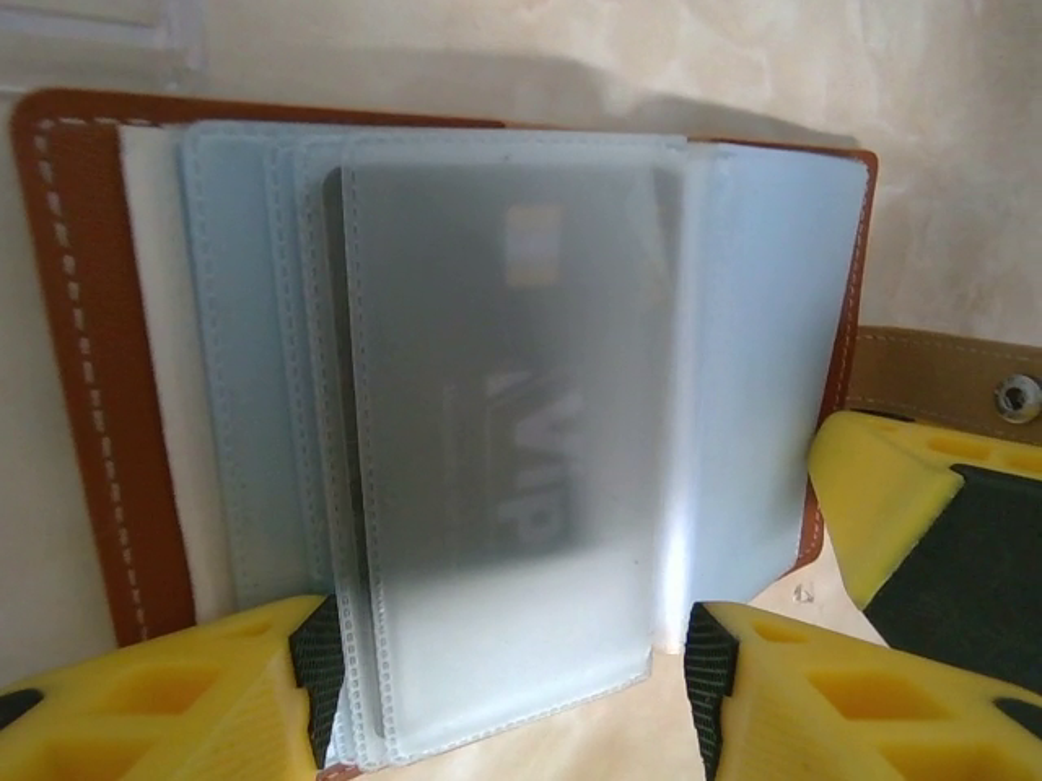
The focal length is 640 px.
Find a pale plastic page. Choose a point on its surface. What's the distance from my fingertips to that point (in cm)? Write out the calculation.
Where the fingertips would meet: pixel (515, 629), depth ≈ 9.4 cm
Pale plastic page: pixel (512, 269), depth ≈ 9.0 cm
Ahead = object depth - fingertip depth = 9.0 - 9.4 = -0.4 cm
Right of the fingertips ≈ -0.1 cm
Down from the fingertips ≈ -5.2 cm
Straight-line distance = √(ahead² + right² + down²) = √((-0.4)² + (-0.1)² + (-5.2)²) = 5.2 cm
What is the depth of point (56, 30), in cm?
6.7
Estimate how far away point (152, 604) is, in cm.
8.4
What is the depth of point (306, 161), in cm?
7.5
